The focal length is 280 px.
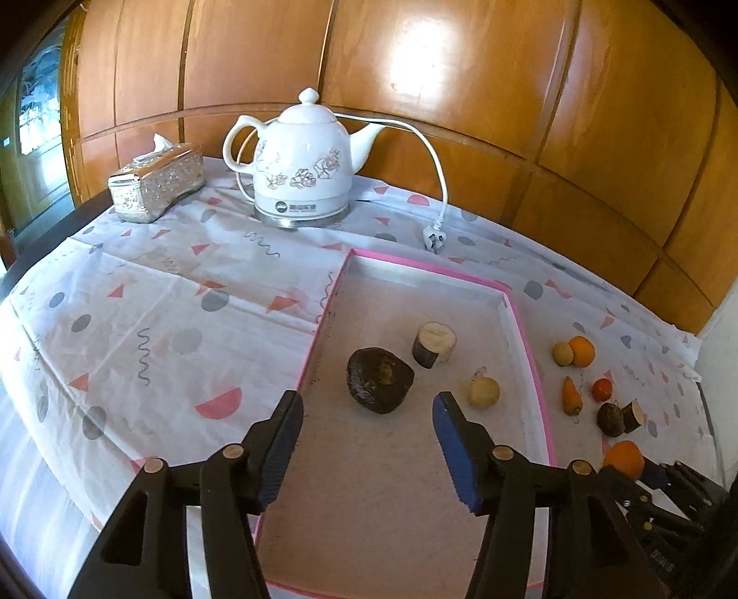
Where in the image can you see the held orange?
[624,459]

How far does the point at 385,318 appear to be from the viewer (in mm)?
265

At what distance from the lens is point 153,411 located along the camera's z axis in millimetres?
161

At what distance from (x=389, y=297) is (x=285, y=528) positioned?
0.746 feet

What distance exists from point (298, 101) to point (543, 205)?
48.5cm

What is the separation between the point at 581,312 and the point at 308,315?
0.386 metres

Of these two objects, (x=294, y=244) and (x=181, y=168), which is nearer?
(x=294, y=244)

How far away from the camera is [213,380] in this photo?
0.634ft

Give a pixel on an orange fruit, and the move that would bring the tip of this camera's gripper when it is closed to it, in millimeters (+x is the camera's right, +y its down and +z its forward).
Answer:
[582,350], offset (256, 1, 131)

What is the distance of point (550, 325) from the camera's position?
0.317m

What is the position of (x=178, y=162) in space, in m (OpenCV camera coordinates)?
(-0.326, -0.275, 0.354)

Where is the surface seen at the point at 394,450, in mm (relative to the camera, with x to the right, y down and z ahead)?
(19, 89, 178)

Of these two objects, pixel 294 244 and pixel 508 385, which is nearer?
pixel 508 385

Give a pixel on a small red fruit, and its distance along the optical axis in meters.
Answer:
[602, 390], 0.236 meters

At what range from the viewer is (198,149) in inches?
15.22

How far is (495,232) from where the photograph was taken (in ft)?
1.432

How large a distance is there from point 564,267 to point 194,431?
601mm

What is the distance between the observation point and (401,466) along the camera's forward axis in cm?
17.0

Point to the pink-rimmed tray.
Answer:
(503,357)

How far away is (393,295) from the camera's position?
0.290 m

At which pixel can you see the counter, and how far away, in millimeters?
(152, 323), 218 millimeters

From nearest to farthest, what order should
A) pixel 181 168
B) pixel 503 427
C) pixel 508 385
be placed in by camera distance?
pixel 503 427, pixel 508 385, pixel 181 168

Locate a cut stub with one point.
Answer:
(633,416)
